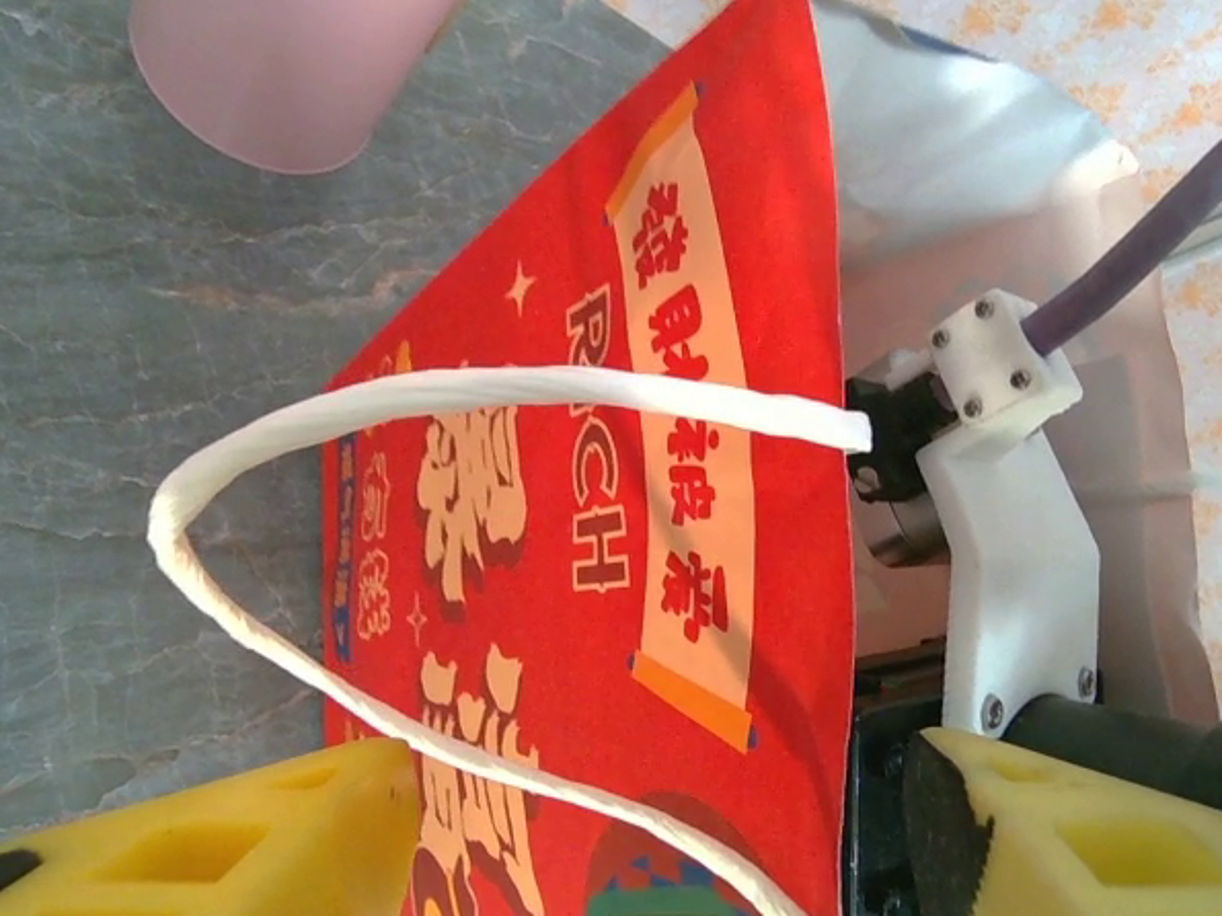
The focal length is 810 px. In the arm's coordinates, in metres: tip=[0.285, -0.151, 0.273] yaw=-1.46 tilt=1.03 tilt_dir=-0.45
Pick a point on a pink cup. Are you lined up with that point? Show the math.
Pink cup: at (280, 70)
Going straight down, the gripper lands at: (172, 779)
Offset right in the image ≈ -0.021 m (as if seen from straight overhead; perspective puts the point's pixel right of the landing spot)
Offset up in the image ≈ 0.259 m
Image right, in the arm's axes = (cos(yaw), sin(yaw)) = (cos(-1.46), sin(-1.46)) = (0.111, -0.994)
Image up, in the arm's axes = (-sin(yaw), cos(yaw)) = (0.994, 0.111)
Move = offset right · image right + offset up · image up = -0.021 · (0.111, -0.994) + 0.259 · (0.994, 0.111) = (0.255, 0.050) m
Goal = tip + move = (0.285, -0.151) + (0.255, 0.050) = (0.540, -0.101) m
Length of the move = √(0.255² + 0.050²) = 0.260 m
Lined up (within 0.02 m)? 0.260 ≥ 0.02, so no
